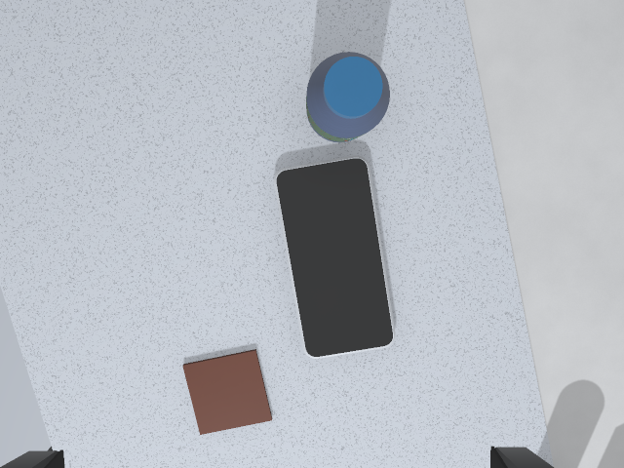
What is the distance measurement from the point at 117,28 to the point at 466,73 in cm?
24.7

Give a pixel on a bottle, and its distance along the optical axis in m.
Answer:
[346,97], 0.275 m

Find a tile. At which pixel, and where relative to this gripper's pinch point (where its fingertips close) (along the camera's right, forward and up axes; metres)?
(227, 392), offset (-0.056, 0.287, -0.071)

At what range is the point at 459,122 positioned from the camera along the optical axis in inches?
15.07

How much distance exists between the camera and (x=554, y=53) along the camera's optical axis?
0.379 metres

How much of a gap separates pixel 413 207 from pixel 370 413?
0.161m

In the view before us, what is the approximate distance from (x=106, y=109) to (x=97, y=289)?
0.431 feet

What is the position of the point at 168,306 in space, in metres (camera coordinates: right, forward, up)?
(-0.108, 0.398, -0.054)

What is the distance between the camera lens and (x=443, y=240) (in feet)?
1.291

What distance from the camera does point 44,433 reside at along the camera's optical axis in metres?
1.282

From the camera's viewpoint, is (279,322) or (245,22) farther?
(279,322)

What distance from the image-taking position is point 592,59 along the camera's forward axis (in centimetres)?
38.0

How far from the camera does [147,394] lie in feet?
1.332

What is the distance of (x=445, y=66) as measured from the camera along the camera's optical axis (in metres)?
0.378

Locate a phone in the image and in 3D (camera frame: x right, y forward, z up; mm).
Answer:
[334,256], at (16, 386, -17)

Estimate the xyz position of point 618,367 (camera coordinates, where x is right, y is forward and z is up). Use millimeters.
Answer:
(232, 409, -101)

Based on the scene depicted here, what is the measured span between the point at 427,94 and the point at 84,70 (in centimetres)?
24.3

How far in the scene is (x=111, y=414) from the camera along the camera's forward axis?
0.408 meters
